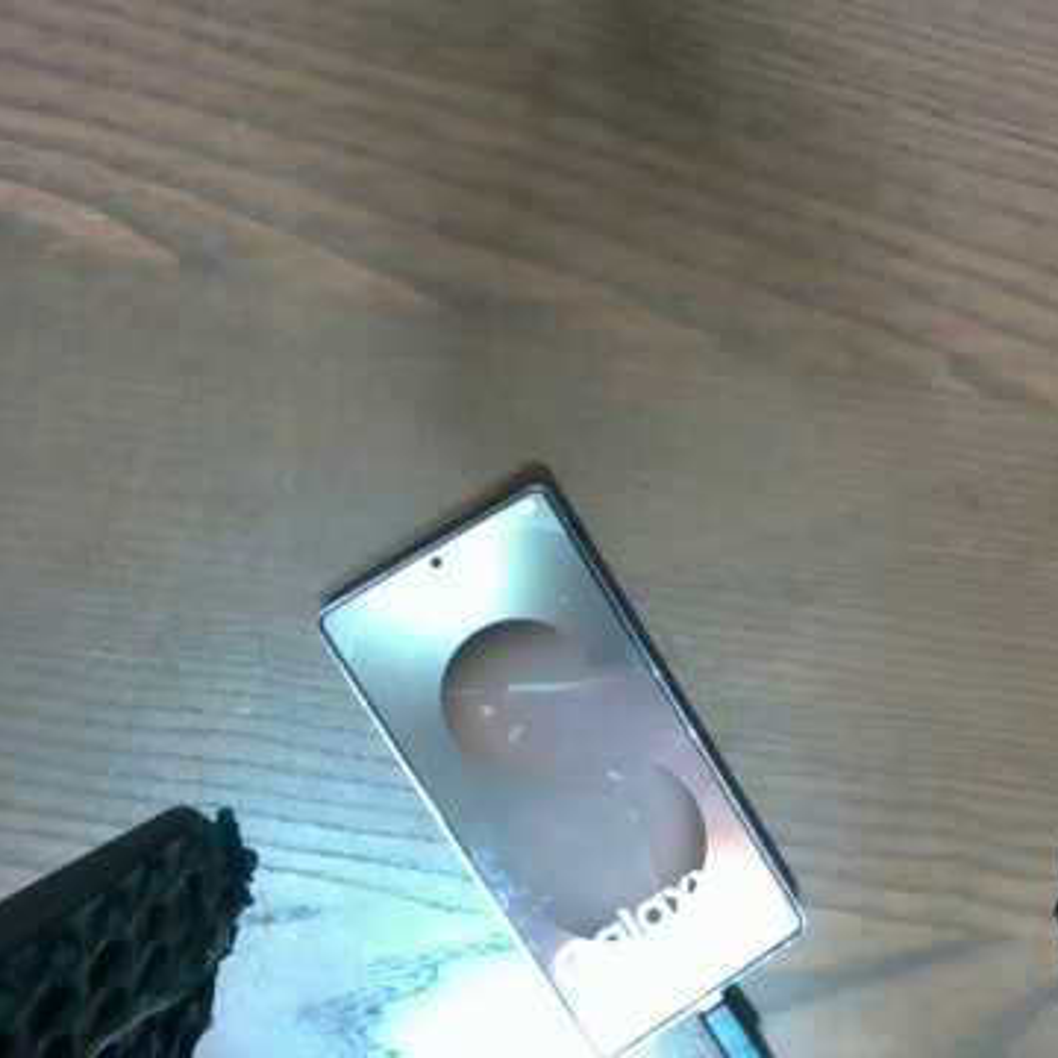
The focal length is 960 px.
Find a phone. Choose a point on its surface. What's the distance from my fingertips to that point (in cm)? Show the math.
Where the fingertips would meet: pixel (647, 868), depth ≈ 9.5 cm
Phone: pixel (489, 645), depth ≈ 27.9 cm
Ahead = object depth - fingertip depth = 27.9 - 9.5 = 18.4 cm
Right of the fingertips ≈ -4.8 cm
Down from the fingertips ≈ 0.0 cm
Distance = √(ahead² + right² + down²) = √(18.4² + (-4.8)² + 0.0²) = 19.0 cm
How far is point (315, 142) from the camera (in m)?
0.28
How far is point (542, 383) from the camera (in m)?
0.29
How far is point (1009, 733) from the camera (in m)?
0.32
